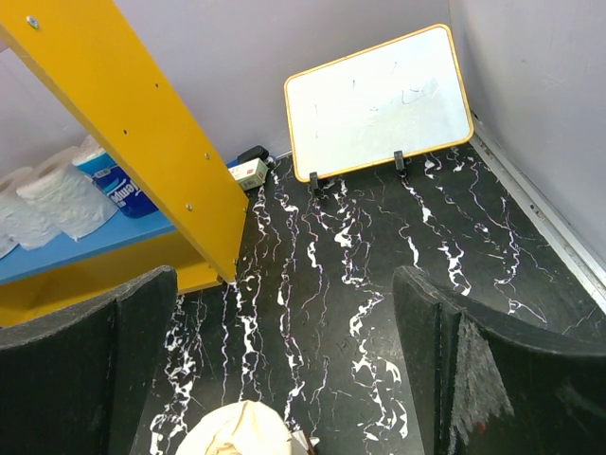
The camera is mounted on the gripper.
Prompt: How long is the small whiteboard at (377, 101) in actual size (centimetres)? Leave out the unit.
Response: 29.7

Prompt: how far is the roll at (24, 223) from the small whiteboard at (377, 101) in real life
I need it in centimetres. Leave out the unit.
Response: 61.7

